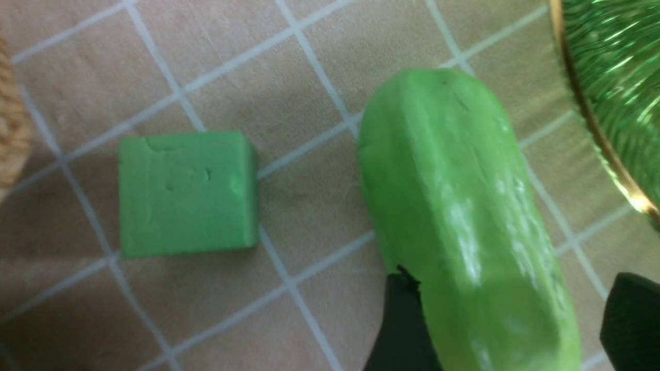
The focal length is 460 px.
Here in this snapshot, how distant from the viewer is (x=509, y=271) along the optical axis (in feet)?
0.41

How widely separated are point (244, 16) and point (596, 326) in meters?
0.19

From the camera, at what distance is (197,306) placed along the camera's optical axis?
7.03 inches

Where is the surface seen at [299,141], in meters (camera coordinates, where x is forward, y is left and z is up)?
(0.189, 0.014, 0.020)

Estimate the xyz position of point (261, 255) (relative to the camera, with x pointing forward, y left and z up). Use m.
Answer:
(0.182, 0.028, -0.025)

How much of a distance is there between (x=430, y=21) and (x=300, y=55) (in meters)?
0.05

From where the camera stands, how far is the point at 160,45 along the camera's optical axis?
0.19 meters

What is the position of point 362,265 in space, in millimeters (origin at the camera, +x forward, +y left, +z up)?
(183, -11, -29)

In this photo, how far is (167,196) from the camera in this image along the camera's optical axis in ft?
0.47

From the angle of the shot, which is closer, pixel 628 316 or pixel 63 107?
pixel 628 316

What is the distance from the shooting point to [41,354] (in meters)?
0.17

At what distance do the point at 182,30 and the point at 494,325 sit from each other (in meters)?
0.16

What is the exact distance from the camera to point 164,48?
0.628 ft

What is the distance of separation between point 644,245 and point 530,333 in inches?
3.76

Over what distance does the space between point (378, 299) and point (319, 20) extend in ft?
0.38

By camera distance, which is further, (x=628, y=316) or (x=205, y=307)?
(x=205, y=307)

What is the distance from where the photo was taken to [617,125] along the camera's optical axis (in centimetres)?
18.4

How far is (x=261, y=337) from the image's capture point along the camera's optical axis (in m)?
0.18

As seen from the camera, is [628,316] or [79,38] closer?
[628,316]

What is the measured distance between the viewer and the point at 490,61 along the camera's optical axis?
0.19 m

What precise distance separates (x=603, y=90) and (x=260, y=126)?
13.7 centimetres
